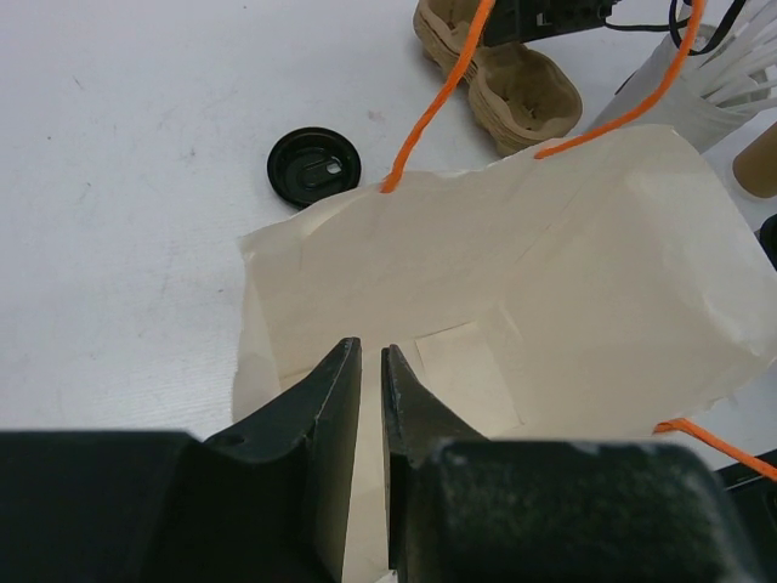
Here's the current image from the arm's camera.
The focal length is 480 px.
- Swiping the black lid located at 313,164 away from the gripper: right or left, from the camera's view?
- Left.
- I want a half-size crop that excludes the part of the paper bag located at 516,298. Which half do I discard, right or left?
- Right.
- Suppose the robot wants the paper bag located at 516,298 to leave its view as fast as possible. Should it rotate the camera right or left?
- Left.
